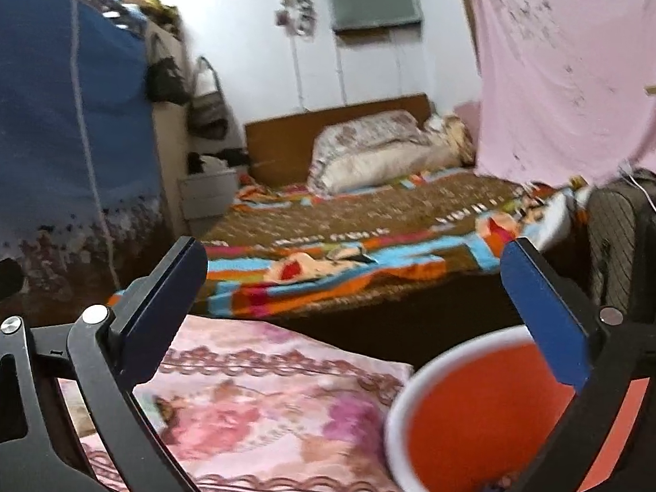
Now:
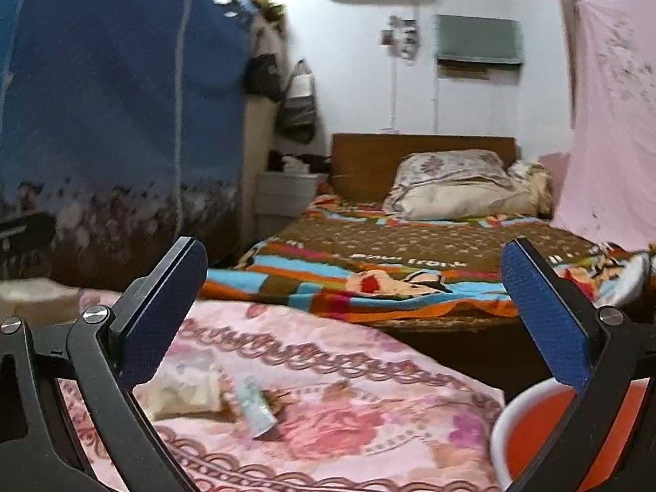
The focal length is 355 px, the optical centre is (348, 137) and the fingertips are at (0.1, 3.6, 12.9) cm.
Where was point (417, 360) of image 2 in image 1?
[303, 349]
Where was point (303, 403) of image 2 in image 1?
[193, 406]
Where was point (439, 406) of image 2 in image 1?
[317, 396]
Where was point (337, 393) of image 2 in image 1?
[223, 392]
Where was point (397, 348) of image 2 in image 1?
[285, 338]
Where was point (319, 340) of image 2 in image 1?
[209, 342]
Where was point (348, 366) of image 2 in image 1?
[233, 364]
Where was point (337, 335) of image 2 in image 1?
[226, 334]
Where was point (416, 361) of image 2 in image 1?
[302, 350]
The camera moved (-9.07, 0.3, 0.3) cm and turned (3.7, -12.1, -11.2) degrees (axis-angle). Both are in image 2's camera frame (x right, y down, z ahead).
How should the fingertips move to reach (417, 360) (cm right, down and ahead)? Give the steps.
In image 1: (303, 349)
Lens distortion: too large to triangulate
Depth by eye ≈ 29.3 cm
Right of the camera ≈ 6.8 cm
Down from the camera ≈ 22.0 cm
Offset = (right, down, depth) − fingertips = (6.8, 22.0, 29.3) − (0.1, 3.6, 12.9) = (6.7, 18.4, 16.4) cm
Would the fingertips close on that exact spot? no
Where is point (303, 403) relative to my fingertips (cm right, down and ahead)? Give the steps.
In image 1: (193, 406)
Lens distortion: too large to triangulate
Depth by eye ≈ 22.0 cm
Right of the camera ≈ -3.6 cm
Down from the camera ≈ 21.1 cm
Offset = (right, down, depth) − fingertips = (-3.6, 21.1, 22.0) − (0.1, 3.6, 12.9) = (-3.7, 17.5, 9.1) cm
Would the fingertips close on that exact spot? no
